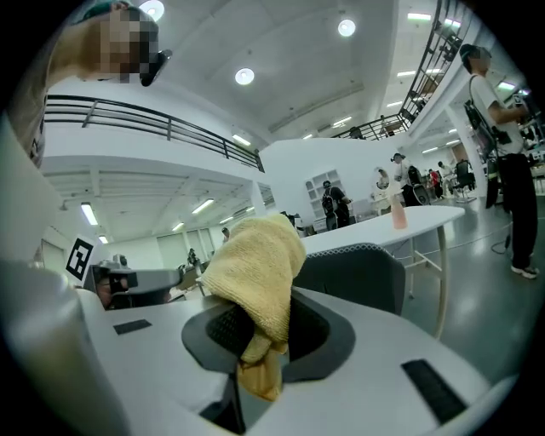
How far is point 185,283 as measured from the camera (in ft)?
12.005

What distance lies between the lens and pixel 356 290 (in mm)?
243

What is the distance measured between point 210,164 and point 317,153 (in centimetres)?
284.9

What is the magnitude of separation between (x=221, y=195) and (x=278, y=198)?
1.950 metres

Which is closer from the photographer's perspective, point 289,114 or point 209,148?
point 209,148

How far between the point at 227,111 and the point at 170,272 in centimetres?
516.3

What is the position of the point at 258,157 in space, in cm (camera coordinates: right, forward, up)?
(-50.7, 437.0, 228.3)

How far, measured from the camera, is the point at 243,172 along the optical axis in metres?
3.222

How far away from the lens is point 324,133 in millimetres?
6837

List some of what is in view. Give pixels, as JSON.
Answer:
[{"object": "cloth", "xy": [255, 261]}]

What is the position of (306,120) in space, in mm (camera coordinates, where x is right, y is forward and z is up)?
(1859, 5959, 5513)

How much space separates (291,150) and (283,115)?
3.546 metres

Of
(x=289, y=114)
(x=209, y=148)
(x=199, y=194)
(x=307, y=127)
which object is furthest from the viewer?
(x=307, y=127)

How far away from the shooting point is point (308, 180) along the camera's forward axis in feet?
11.468

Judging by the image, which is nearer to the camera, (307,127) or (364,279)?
(364,279)

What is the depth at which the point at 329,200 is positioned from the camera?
2687mm

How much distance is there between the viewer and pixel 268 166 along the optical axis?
411.8cm

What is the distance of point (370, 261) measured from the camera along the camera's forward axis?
21.7cm
